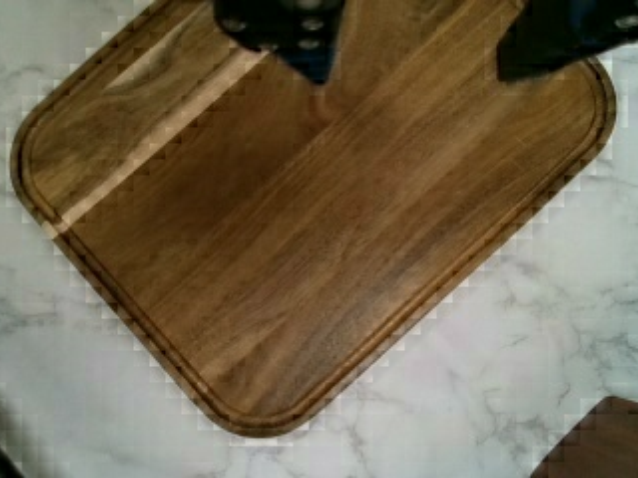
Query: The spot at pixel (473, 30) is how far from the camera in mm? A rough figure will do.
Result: 469
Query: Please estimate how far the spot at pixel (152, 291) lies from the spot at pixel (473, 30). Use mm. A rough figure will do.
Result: 310
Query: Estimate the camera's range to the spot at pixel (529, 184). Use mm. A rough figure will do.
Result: 459
